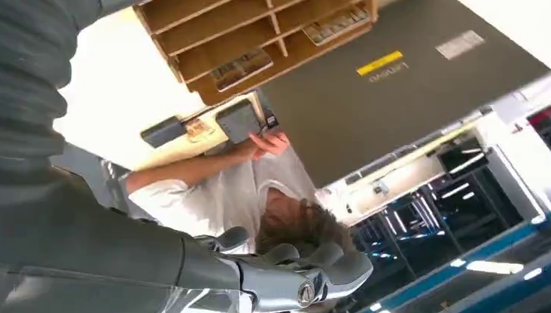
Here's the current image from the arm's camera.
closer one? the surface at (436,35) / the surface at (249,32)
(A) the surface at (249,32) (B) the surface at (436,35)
(A) the surface at (249,32)
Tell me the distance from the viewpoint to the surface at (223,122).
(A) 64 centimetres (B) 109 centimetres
(A) 64 centimetres
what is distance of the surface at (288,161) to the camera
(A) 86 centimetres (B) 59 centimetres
(A) 86 centimetres
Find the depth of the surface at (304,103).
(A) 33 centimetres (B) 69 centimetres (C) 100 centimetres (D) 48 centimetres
(D) 48 centimetres
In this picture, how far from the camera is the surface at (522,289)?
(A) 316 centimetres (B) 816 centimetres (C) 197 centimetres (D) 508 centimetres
(A) 316 centimetres
